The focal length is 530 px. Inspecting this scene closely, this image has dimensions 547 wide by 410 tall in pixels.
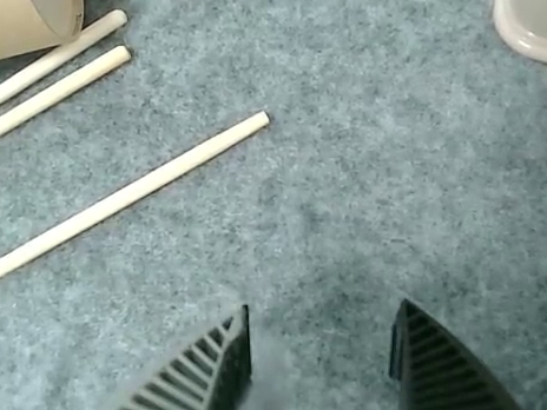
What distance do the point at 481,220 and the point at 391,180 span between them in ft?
0.09

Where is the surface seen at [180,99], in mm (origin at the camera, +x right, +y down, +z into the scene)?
(-30, -34, 175)

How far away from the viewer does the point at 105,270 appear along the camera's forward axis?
0.17 meters

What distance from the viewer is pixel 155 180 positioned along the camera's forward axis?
16.7 cm

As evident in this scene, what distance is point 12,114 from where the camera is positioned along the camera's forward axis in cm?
17.9

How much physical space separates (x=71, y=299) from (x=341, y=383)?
86 mm

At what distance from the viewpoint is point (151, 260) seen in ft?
0.54

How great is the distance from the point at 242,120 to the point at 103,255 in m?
0.06

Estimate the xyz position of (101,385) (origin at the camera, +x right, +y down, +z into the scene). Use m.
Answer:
(-0.051, 0.054, 0.161)

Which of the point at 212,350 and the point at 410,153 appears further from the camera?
the point at 410,153

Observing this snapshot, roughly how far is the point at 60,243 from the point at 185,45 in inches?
2.93

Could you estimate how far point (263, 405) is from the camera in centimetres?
15.4

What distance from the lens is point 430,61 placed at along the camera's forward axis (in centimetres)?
16.8

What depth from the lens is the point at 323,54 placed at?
0.566 ft

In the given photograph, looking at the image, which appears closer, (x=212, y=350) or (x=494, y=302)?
(x=212, y=350)

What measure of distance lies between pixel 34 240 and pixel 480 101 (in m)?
0.14

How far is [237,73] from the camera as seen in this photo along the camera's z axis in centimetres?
17.5

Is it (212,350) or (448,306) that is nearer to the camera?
(212,350)

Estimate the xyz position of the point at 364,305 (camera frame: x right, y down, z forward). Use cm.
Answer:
(2.7, 3.0, 15.6)

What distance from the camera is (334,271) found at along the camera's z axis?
6.25 inches

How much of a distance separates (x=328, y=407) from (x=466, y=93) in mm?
103
